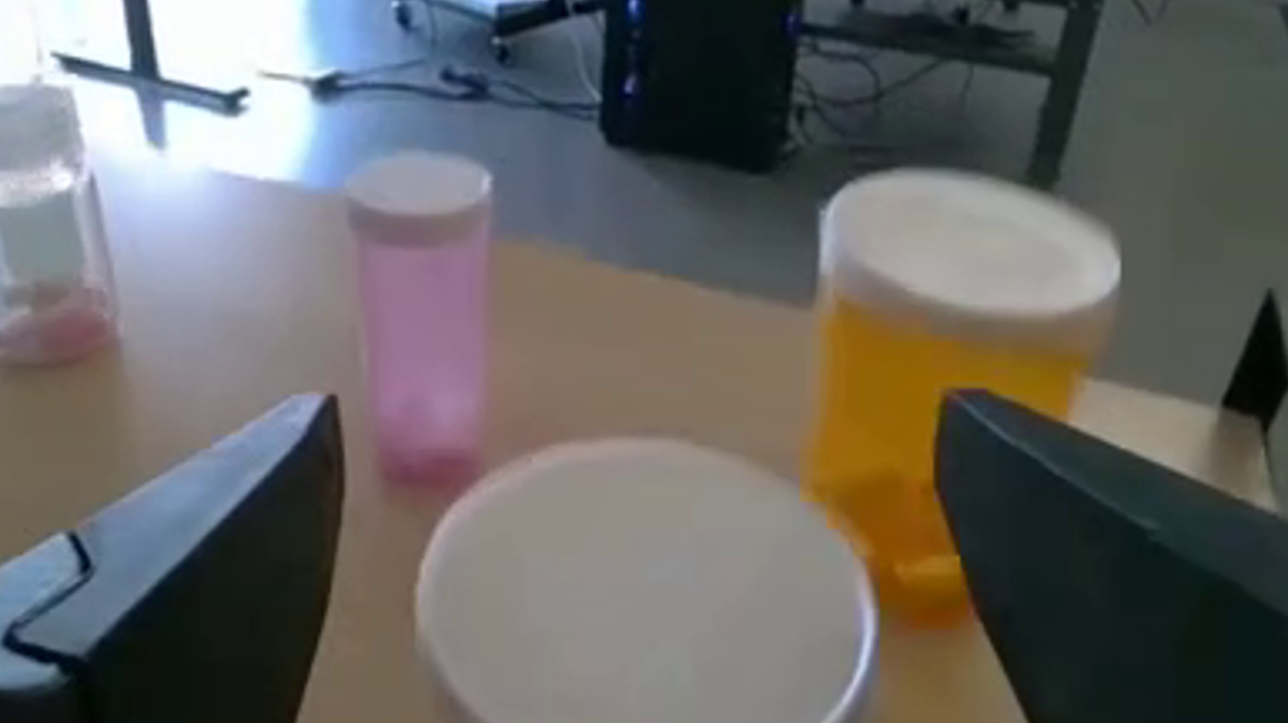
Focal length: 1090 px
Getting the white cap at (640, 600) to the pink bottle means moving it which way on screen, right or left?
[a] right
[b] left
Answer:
b
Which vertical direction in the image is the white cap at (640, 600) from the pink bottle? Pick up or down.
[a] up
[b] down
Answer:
b
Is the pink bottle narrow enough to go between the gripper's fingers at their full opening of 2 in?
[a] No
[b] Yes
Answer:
b
